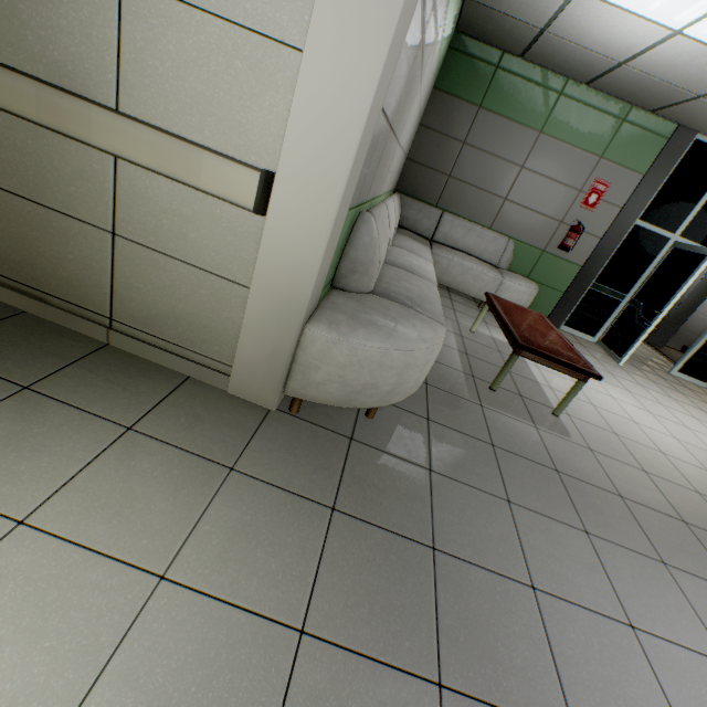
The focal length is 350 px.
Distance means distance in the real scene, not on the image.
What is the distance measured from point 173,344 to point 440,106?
559 centimetres

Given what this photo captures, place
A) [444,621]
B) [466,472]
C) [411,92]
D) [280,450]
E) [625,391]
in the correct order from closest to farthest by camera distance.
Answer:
[444,621] → [280,450] → [466,472] → [411,92] → [625,391]

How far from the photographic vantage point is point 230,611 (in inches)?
45.8

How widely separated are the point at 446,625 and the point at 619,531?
1.54 metres

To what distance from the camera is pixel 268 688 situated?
3.40ft

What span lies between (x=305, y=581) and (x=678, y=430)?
194 inches

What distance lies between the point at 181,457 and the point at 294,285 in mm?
934

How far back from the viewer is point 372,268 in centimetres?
233

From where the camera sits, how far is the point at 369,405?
2107 millimetres

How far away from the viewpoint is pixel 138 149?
4.96 feet

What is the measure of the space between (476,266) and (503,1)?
2994mm

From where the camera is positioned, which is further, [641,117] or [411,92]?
[641,117]

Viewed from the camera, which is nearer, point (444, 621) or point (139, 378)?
point (444, 621)

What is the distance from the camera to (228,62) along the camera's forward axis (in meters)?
1.37

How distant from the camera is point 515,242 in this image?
6.08m

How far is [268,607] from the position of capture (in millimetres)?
1212

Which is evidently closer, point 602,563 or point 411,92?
point 602,563

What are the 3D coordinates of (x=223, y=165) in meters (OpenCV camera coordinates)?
(-0.55, -0.79, 1.48)

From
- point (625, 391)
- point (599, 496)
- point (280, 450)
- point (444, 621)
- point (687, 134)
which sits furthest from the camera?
point (687, 134)

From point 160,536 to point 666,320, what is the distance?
11.0 meters

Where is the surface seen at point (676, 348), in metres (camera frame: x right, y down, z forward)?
(8.65, -0.13, 9.46)

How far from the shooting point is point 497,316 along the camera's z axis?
3.67 meters

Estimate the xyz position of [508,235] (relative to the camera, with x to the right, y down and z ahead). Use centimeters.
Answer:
(266, -201, 605)
